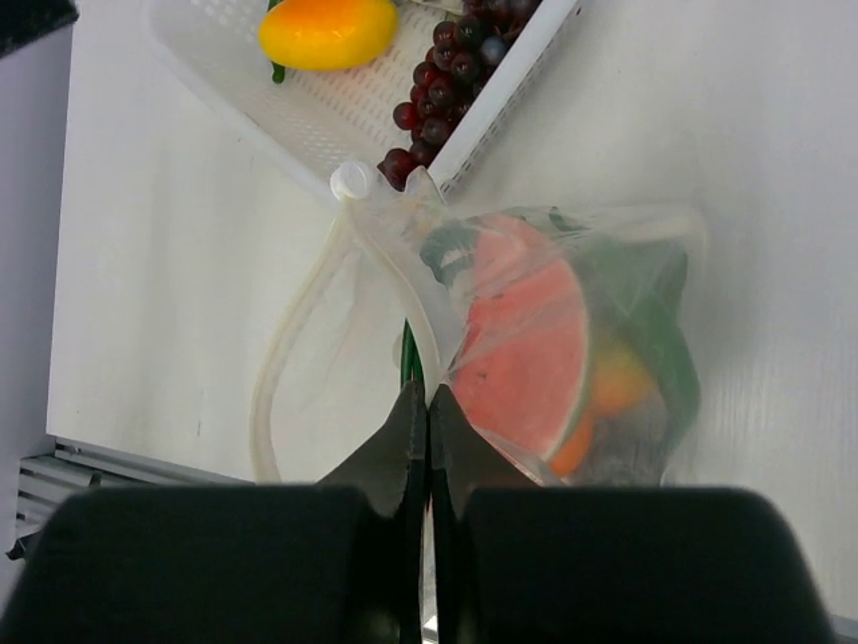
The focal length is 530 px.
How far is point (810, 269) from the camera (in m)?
0.313
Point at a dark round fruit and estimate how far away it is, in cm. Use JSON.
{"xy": [436, 128], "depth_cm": 37.0}
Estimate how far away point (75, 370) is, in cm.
64.8
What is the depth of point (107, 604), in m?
0.030
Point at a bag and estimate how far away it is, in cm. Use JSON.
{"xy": [553, 368], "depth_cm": 23.8}
